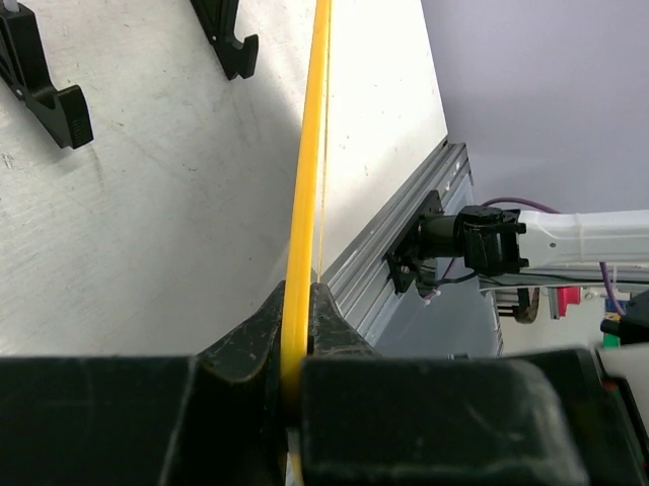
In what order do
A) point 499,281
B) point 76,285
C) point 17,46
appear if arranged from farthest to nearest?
point 499,281
point 76,285
point 17,46

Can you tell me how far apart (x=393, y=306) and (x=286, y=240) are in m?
0.24

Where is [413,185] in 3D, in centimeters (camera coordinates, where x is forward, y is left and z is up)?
(60.3, -14.6, 9.2)

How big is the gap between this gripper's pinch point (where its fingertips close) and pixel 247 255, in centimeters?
19.2

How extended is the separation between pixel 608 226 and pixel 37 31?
529mm

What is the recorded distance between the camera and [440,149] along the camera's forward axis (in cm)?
71.4

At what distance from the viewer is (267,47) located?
35.5 centimetres

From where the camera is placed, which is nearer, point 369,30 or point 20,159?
point 20,159

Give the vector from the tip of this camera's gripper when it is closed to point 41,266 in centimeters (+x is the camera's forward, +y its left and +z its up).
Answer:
(6.4, 14.4, 0.6)

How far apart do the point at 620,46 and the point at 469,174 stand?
306mm

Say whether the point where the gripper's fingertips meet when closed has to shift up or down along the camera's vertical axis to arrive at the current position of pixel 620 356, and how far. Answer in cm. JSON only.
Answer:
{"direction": "down", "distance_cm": 2.9}

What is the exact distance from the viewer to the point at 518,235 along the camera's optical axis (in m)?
0.48

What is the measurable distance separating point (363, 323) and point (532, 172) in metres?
0.50

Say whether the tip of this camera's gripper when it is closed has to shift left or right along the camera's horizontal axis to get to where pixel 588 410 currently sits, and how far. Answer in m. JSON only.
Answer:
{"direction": "right", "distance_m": 0.114}

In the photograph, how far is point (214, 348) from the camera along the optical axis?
0.286ft

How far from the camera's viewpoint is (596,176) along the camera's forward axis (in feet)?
2.29

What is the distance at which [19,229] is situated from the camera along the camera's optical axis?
0.21m

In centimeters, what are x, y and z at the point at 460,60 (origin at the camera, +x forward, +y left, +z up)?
(69.7, -25.4, 33.0)

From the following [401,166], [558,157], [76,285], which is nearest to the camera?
[76,285]

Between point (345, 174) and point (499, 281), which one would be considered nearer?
point (345, 174)

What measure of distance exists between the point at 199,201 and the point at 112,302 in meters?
0.09

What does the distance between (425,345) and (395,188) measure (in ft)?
0.85

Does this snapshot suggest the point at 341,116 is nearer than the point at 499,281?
Yes

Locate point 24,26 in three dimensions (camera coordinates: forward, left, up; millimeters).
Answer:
(178, 132, 100)

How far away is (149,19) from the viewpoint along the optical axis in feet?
0.87

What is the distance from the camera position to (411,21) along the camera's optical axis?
1.987 feet

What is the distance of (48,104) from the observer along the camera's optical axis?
19.9 cm
